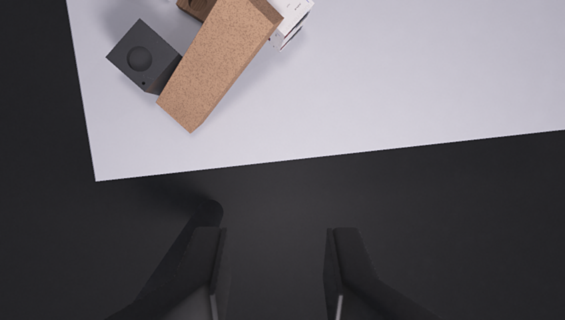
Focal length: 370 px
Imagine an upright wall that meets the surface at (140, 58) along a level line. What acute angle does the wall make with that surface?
90°
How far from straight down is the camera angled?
7°
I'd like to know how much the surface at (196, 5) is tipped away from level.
0°
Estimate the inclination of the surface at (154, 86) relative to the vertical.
1°
